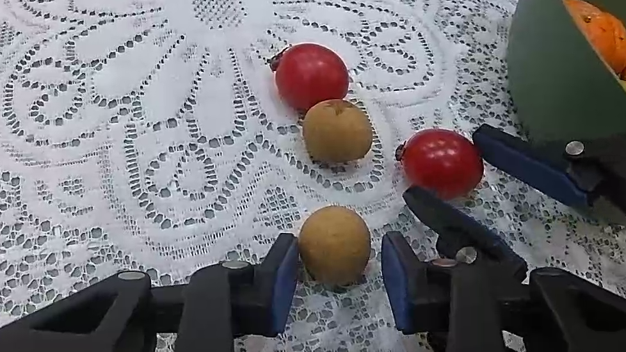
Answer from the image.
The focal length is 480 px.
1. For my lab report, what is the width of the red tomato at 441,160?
3.1 cm
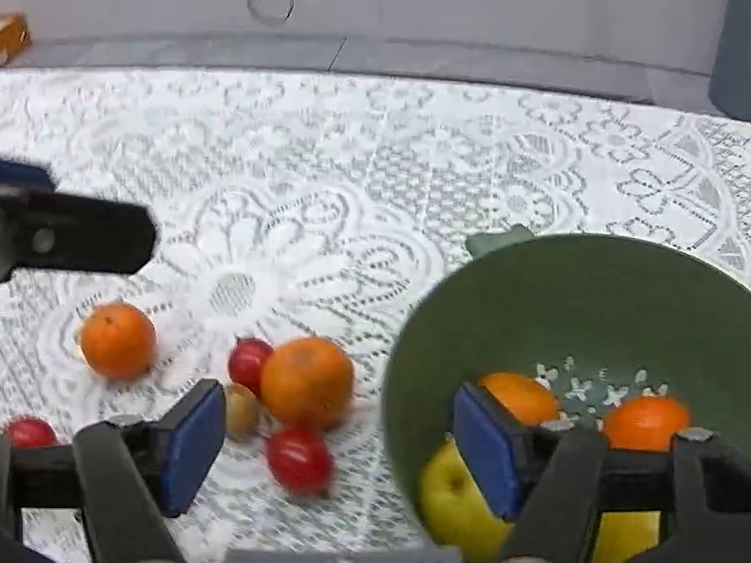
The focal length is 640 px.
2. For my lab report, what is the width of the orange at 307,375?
4.4 cm
